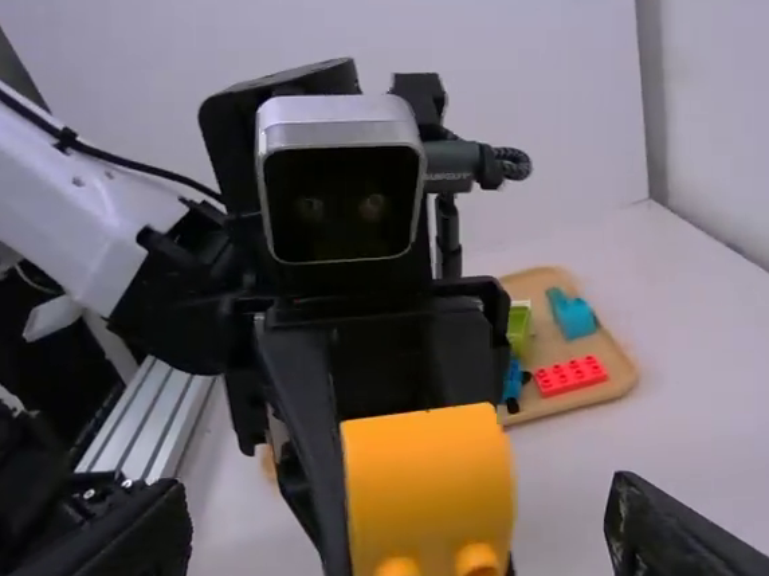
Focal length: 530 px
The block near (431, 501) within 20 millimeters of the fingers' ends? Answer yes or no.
Yes.
